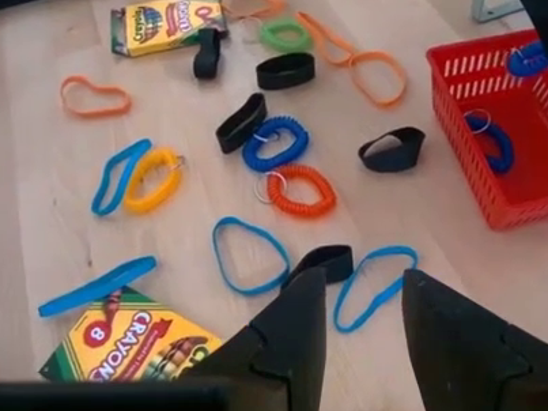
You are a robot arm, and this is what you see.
The vertical direction in the picture that takes the orange coil to the yellow-and-green cardboard crayon box at (139, 338) is down.
To place the orange coil at the yellow-and-green cardboard crayon box at (139, 338), the robot would have to move it horizontally to the left in the image.
